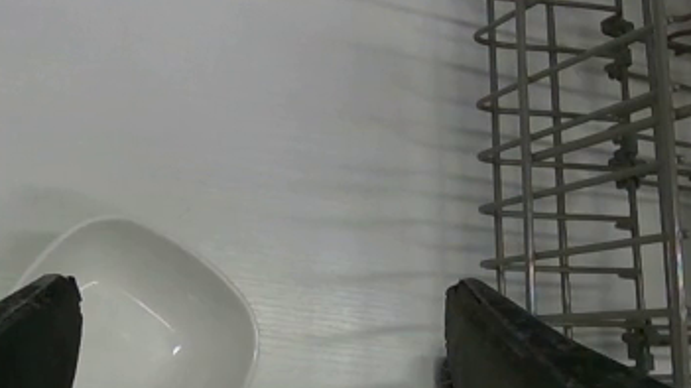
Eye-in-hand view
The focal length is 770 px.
**Which way to the white squarish bowl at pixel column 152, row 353 from the tool tip, left or right?
A) right
B) left**
B) left

**How far ahead along the tool axis is the white squarish bowl from the TCP?
A) 8.8 cm
B) 12.7 cm**
A) 8.8 cm

